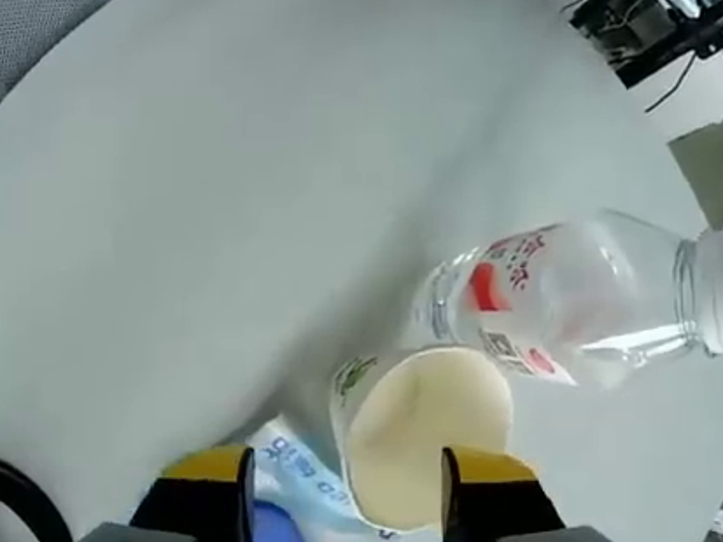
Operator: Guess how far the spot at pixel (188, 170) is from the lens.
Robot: 7.4 in
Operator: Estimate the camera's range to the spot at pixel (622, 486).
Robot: 9.9 in
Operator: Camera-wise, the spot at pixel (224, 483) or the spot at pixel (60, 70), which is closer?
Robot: The spot at pixel (224, 483)
